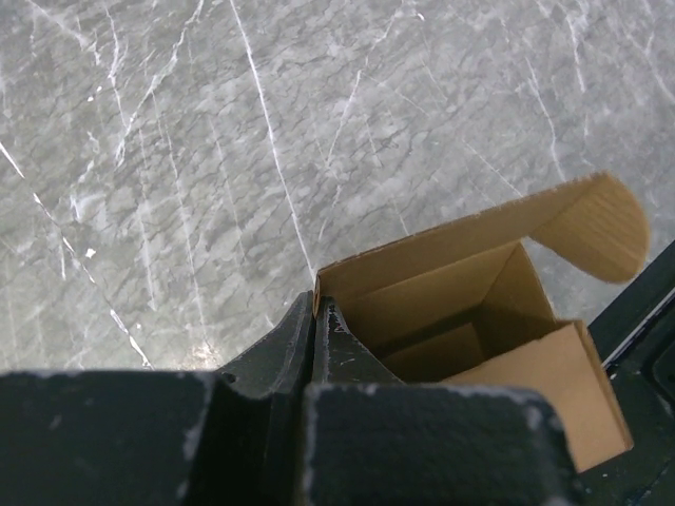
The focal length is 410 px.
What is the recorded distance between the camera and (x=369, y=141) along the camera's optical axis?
1.051 ft

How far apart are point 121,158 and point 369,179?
18.1 centimetres

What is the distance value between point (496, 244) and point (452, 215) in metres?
0.12

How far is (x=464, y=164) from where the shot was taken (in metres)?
0.32

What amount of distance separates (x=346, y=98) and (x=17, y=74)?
0.816 ft

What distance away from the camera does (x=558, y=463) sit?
1.18 inches

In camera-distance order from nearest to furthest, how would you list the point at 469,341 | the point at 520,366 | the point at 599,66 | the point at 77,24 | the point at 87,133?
the point at 520,366 → the point at 469,341 → the point at 87,133 → the point at 77,24 → the point at 599,66

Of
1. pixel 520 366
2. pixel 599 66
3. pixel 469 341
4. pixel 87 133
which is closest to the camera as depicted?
pixel 520 366

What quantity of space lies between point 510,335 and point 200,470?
0.22 m

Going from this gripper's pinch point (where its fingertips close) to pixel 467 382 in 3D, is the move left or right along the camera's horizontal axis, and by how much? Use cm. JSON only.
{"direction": "right", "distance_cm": 6.1}

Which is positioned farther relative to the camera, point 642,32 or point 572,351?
point 642,32

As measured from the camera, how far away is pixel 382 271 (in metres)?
0.16

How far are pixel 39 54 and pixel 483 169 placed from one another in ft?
1.16

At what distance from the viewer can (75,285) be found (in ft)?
0.88

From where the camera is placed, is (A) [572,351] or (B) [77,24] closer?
(A) [572,351]

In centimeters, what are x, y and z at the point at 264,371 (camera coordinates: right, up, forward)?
(-1.4, -2.3, 8.0)

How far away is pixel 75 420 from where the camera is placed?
0.03m

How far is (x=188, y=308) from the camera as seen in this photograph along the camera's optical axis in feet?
0.89

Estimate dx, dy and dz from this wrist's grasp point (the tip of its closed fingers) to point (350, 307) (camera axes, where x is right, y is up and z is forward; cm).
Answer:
(1.3, -0.6, 4.0)

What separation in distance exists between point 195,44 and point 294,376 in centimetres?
33.4

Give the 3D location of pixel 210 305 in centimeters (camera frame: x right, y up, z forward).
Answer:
(-8.4, -3.3, 27.5)

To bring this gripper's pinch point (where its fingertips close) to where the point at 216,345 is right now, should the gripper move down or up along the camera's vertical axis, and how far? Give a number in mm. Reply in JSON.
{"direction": "down", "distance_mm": 41}

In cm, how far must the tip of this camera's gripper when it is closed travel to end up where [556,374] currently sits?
11.0

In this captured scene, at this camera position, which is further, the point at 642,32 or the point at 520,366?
the point at 642,32

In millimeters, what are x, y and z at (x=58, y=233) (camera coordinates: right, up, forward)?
(-189, 15, 278)

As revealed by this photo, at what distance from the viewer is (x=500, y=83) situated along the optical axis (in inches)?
13.71

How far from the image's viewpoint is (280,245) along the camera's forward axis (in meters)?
0.29
